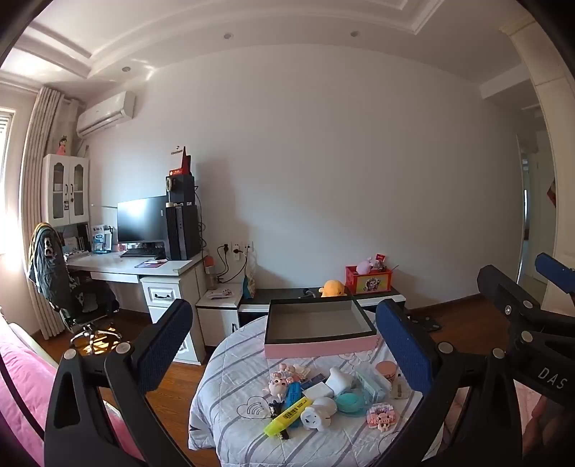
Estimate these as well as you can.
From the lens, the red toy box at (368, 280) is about 153 cm away.
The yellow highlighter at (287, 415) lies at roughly 28 cm from the camera.
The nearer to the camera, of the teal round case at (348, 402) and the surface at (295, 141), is the teal round case at (348, 402).
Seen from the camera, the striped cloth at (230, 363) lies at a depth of 46 cm.
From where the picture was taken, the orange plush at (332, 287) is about 146 cm away.
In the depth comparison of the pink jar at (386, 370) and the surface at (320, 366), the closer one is the pink jar at (386, 370).
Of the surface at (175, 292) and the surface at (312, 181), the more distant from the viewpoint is the surface at (312, 181).
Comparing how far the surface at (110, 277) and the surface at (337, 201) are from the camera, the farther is the surface at (337, 201).
